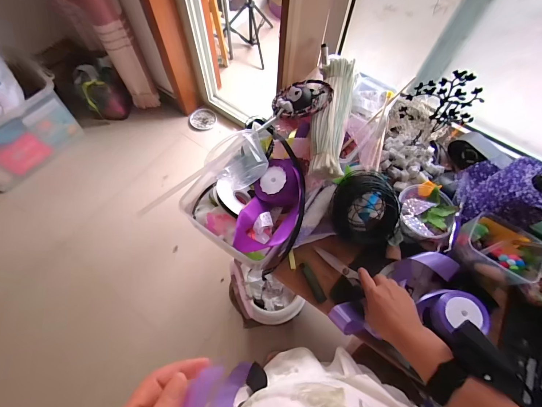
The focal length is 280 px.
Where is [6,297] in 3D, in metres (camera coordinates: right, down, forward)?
(-1.312, 0.465, 1.399)

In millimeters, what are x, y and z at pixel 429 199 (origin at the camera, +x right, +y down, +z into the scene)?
(324, -8, 583)

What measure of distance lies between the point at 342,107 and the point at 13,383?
1.875 meters

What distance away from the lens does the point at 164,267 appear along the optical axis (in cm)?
113.6

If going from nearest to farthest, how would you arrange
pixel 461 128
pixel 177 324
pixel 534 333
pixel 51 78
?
pixel 534 333, pixel 461 128, pixel 177 324, pixel 51 78

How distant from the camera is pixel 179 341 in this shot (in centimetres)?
107.9

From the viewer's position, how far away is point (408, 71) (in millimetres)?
842

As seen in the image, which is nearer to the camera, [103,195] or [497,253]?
[497,253]

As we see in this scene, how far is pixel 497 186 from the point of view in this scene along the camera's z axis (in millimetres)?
514

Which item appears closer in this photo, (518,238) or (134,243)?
(518,238)

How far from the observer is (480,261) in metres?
0.523

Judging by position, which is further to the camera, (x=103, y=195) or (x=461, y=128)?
(x=103, y=195)

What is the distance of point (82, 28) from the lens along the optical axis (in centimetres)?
133.1

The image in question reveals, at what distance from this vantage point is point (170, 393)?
0.711 ft

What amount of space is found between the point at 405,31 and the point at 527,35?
265 mm

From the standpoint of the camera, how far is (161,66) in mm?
1376

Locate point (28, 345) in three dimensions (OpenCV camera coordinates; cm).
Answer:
(-120.6, 70.6, 140.0)

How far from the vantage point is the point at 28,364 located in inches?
53.80

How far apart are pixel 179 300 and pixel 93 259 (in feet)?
2.467

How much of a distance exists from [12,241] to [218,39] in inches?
58.62

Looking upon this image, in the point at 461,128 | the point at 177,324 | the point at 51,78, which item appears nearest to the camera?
the point at 461,128

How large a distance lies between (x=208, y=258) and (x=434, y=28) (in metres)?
1.056

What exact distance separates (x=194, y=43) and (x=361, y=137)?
103.2cm
